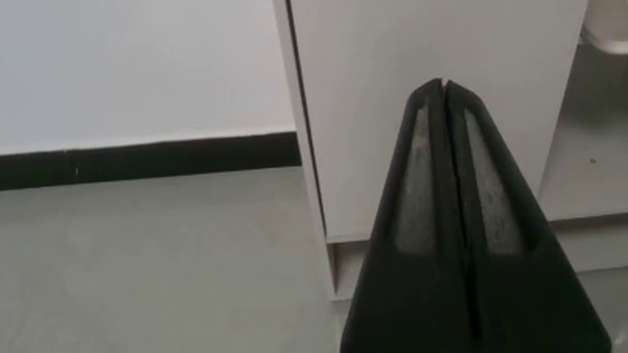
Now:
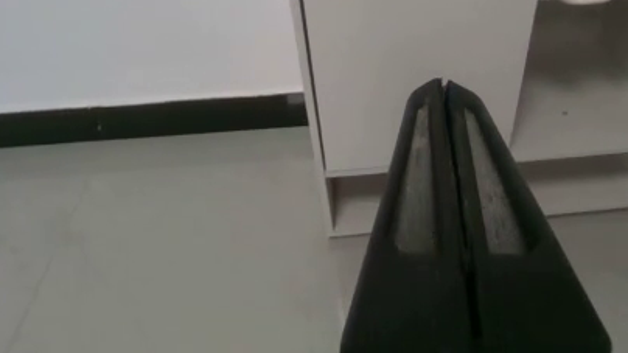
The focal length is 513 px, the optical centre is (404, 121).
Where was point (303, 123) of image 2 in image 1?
[297, 163]
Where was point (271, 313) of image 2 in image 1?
out of view
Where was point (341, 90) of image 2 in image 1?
[341, 156]
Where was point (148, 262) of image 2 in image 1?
[126, 331]
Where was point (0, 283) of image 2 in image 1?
out of view
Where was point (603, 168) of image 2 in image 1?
out of view
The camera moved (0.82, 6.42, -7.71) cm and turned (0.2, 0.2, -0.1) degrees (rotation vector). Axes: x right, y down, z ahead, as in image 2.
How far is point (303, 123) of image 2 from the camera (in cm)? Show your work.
Same point in image 1: (297, 163)
Lens distortion: small
With the camera's turn undone = (297, 163) rotated by (-0.2, -0.2, 0.1) degrees = (295, 165)
Parallax in y = 165 - 123 = 42 px
Pixels from centre = 165 - 121 = 44 px
Depth = (focal length * move down - pixels from centre * move ahead) / parallax = (513 * 6.42 - 44 * (-7.71)) / 42 = (3293.46 - (-339.24)) / 42 = 3632.7 / 42 = 86.5 cm
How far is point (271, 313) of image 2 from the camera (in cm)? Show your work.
Same point in image 1: out of view, so can't triangulate
Estimated depth ~ 63.6 cm
